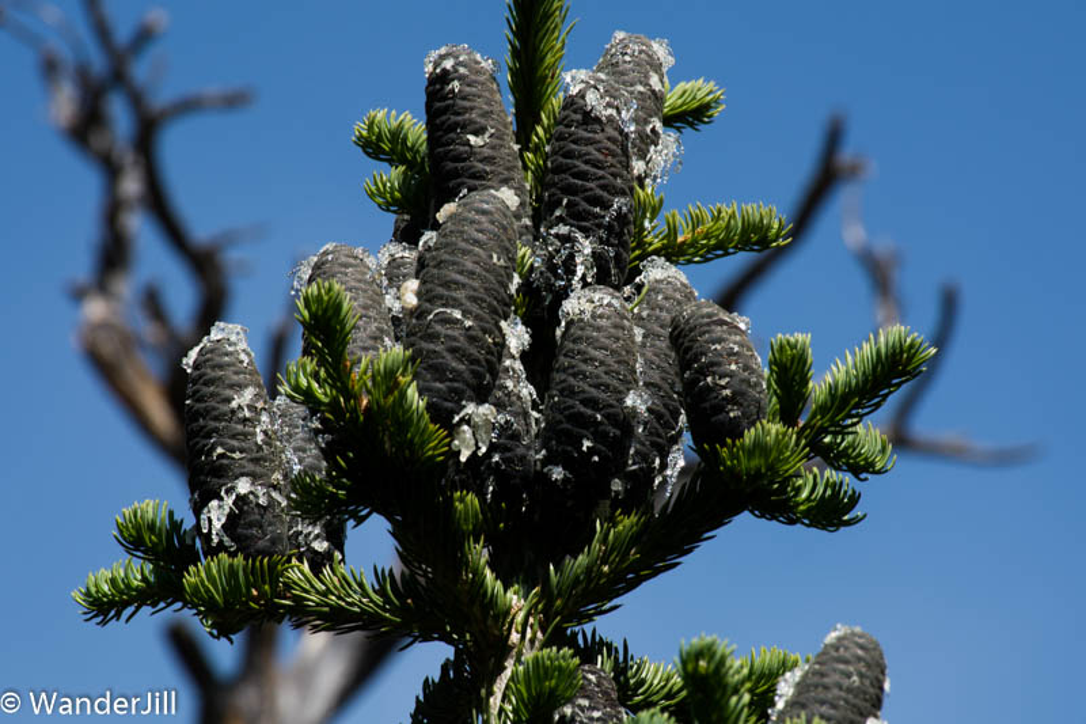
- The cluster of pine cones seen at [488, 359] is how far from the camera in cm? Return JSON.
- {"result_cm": 49.3}
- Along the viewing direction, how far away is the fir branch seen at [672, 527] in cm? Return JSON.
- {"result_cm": 52.5}
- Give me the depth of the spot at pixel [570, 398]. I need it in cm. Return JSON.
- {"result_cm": 49.9}
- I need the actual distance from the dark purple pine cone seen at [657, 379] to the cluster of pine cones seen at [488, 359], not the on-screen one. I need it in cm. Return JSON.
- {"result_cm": 6.0}
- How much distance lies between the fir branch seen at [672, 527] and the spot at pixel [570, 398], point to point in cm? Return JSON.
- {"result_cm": 6.2}
